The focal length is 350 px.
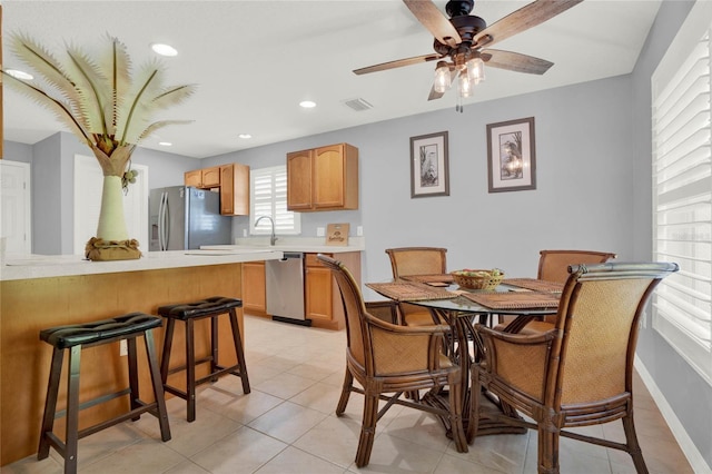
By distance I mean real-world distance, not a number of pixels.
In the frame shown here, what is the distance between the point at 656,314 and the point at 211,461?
2.70 meters

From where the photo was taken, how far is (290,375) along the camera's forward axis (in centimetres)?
270

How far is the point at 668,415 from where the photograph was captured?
200 cm

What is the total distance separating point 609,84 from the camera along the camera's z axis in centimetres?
313

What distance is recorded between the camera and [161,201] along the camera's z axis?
510 centimetres

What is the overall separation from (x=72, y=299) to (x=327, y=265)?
4.55ft

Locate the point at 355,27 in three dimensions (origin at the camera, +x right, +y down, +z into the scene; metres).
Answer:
(0.00, -1.40, 2.35)

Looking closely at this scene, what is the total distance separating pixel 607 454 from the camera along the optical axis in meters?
1.70

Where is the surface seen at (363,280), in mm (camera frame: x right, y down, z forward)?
(91, 552, 4438)

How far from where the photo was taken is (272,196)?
17.3ft

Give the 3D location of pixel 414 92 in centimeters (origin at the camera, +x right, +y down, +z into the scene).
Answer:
(57, -140, 344)

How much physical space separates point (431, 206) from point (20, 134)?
5237 millimetres

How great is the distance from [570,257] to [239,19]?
2778 mm

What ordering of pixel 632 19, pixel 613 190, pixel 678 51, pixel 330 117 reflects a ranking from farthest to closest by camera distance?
1. pixel 330 117
2. pixel 613 190
3. pixel 632 19
4. pixel 678 51

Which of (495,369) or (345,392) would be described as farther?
(345,392)

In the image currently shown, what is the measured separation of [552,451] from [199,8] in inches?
113

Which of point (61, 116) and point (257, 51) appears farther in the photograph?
point (257, 51)

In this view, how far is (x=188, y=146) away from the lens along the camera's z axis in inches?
208

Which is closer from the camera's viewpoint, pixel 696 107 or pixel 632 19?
pixel 696 107

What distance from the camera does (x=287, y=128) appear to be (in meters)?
4.53

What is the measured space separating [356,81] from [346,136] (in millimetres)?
1396

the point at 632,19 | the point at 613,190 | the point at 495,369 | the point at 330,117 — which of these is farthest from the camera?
the point at 330,117

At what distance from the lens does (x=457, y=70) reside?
2055 mm
